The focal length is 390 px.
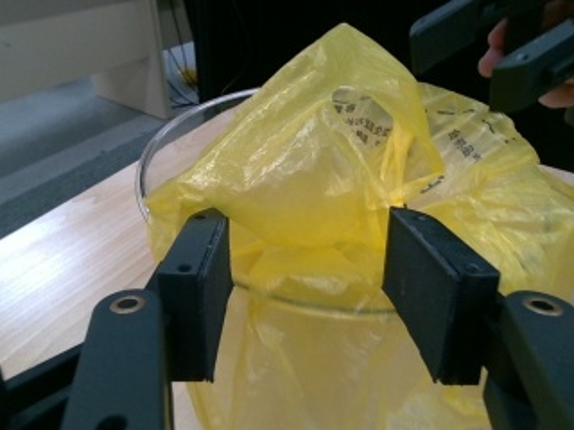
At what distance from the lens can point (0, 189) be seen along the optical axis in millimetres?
1442

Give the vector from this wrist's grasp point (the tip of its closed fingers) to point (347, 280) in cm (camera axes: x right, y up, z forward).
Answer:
(1.2, -1.2, 0.4)

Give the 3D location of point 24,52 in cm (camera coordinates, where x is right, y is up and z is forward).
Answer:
(-89.0, 55.0, 128.0)

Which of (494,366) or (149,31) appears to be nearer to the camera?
(494,366)

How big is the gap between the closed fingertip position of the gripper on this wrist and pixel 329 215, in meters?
0.02

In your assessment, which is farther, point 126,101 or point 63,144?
point 126,101

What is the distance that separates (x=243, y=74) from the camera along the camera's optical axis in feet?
5.03

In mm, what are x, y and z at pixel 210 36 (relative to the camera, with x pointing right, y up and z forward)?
(-268, 626, 1354)

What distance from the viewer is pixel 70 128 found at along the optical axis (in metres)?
1.84

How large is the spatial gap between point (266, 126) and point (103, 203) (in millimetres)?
302

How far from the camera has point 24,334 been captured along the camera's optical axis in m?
0.27

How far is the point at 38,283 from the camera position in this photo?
30.4cm

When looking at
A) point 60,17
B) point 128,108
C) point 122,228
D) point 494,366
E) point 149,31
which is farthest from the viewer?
point 128,108

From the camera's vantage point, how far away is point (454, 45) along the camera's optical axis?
21.1 centimetres

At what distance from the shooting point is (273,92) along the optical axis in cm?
16.0

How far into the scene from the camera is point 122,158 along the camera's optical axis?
1.64 m

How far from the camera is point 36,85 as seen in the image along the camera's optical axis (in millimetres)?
1357

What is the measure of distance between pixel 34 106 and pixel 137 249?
2135 millimetres

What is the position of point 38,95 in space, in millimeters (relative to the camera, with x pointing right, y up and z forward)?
(-1380, 663, 2104)

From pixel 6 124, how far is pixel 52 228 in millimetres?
1929

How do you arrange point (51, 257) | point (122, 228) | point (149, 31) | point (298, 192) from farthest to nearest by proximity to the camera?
point (149, 31)
point (122, 228)
point (51, 257)
point (298, 192)

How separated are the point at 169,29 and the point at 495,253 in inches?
76.18

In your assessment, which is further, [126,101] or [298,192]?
[126,101]

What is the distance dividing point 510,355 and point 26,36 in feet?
5.36

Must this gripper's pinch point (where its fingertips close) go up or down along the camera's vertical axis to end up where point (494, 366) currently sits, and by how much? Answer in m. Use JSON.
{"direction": "down", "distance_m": 0.020}

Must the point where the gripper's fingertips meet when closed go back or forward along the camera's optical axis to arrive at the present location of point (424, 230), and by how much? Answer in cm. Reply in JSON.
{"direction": "back", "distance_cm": 2.5}

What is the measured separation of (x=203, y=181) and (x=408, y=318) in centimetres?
6.9
